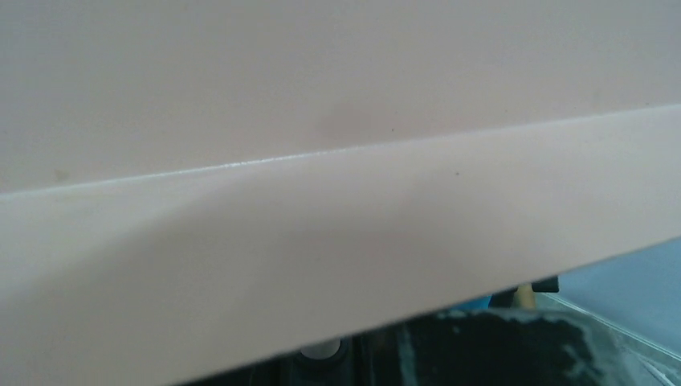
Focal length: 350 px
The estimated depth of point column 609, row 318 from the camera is 61.0 centimeters.
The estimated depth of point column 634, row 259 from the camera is 56.0 centimeters.
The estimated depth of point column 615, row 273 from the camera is 58.5 centimeters.
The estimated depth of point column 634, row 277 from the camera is 56.9 centimeters.
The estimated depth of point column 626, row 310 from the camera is 59.1 centimeters.
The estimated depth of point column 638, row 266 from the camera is 56.0 centimeters.
